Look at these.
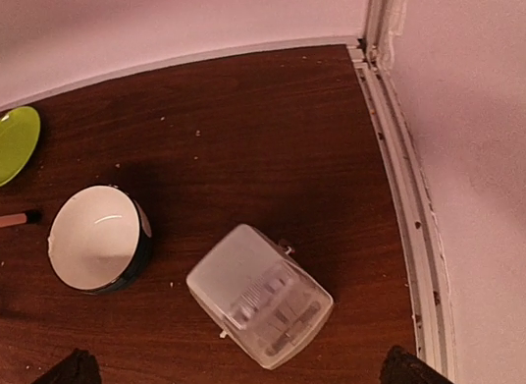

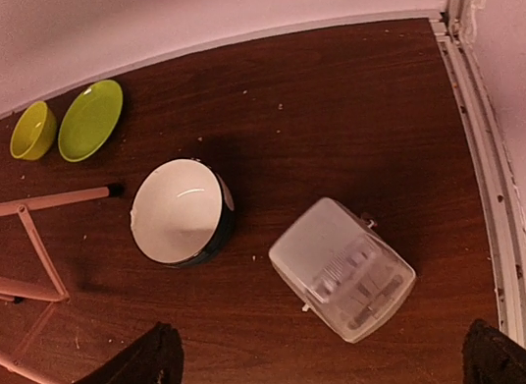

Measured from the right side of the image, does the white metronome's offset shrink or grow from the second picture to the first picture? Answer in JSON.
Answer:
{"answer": "grow"}
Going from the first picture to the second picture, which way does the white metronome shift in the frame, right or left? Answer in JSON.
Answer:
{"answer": "right"}
